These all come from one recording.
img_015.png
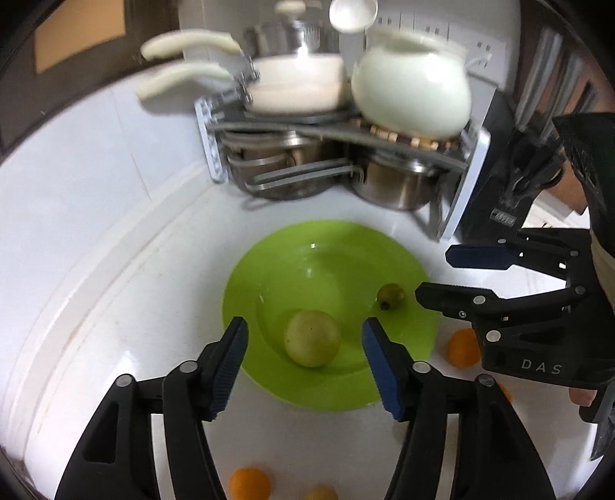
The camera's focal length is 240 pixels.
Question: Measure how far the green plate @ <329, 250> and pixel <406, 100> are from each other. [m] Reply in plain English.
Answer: I get 0.199 m.

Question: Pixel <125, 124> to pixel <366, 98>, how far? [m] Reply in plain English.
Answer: Approximately 0.317 m.

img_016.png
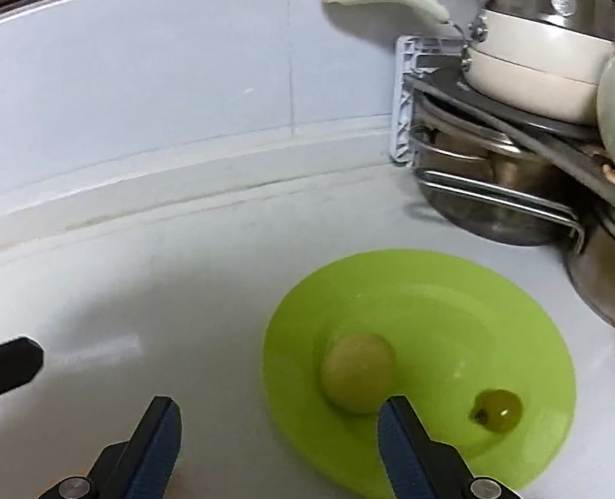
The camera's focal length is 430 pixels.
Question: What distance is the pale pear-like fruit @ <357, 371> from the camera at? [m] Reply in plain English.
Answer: I'd estimate 0.240 m.

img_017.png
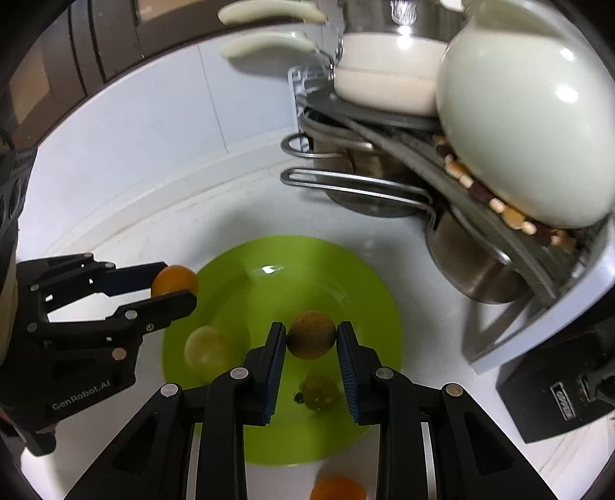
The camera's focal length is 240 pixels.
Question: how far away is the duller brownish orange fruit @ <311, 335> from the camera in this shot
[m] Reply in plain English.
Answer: I'd say 0.115 m.

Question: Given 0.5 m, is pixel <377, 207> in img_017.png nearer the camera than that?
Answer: yep

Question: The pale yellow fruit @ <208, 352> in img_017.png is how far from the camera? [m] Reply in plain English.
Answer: It's 0.162 m away.

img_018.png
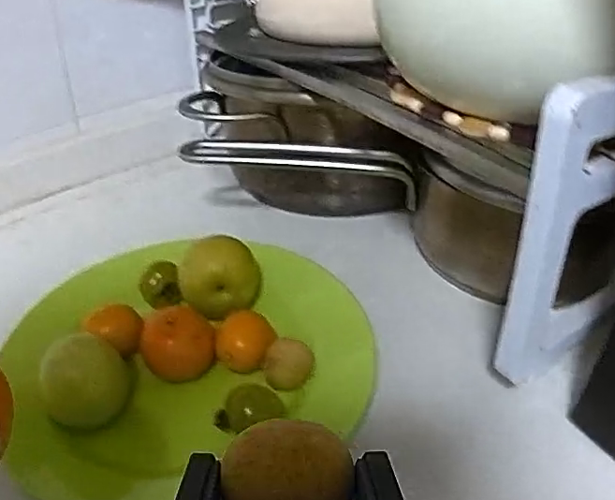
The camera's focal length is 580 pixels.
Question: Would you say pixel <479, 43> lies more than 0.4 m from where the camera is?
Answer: nope

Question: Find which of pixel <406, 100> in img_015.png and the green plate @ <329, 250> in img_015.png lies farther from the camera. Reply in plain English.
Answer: The green plate @ <329, 250> in img_015.png is farther.

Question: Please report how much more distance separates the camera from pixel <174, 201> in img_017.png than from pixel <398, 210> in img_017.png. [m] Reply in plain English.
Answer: By about 0.081 m.

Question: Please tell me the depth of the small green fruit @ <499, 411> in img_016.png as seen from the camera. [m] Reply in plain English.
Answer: That's 0.230 m.

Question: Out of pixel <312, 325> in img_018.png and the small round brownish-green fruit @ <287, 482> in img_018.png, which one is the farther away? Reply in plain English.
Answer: Pixel <312, 325> in img_018.png is the farther one.

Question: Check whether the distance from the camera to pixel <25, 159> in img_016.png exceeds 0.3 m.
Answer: yep

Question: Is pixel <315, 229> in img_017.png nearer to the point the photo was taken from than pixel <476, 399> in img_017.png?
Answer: nope

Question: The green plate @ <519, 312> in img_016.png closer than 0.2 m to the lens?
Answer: nope

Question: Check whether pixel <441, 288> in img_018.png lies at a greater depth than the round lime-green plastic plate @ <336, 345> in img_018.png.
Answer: yep

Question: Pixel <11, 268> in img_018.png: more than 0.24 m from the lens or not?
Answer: yep

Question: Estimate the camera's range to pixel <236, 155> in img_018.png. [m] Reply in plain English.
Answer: Roughly 0.400 m.

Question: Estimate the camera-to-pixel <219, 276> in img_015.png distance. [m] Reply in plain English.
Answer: Approximately 0.276 m.

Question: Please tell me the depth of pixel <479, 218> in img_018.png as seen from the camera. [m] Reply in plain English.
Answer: Roughly 0.342 m from the viewpoint.

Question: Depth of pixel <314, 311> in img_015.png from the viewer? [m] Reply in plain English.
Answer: Maybe 0.193 m.

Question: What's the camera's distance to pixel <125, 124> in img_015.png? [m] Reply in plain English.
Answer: It's roughly 0.214 m from the lens.

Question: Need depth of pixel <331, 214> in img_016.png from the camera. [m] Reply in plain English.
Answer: Depth: 0.453 m.

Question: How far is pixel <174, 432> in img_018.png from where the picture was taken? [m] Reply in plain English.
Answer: I'd say 0.282 m.

